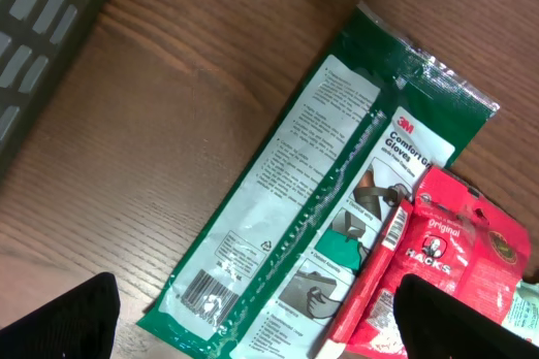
Query: Does the white barcode at (x=209, y=298) appear on the right-hand side relative to the gripper? True or false?
Result: false
Query: Operator here: in the gripper camera, should I jog up or down to aim at the white barcode at (x=209, y=298)?
Result: down
Query: Side offset from my fingertips to the grey slatted plastic basket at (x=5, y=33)? (Unit: inches)
Result: left: 4.8
Query: find the forward offset of the red snack packet at (x=464, y=247) from the fingertips along the gripper's axis
(Unit: inches) Just the number.
Result: 5.0
Query: Along the tool's pointing axis, how far past the tip is the grey slatted plastic basket? (Unit: inches) Just the number.
Result: 4.1
Query: so is the red snack packet at (x=464, y=247) left of the tool tip or what
True or false?
Result: false
Query: Along the tool's pointing axis, how far past the tip is the white barcode at (x=209, y=298)? (Unit: inches) Just the number.
Result: 4.7
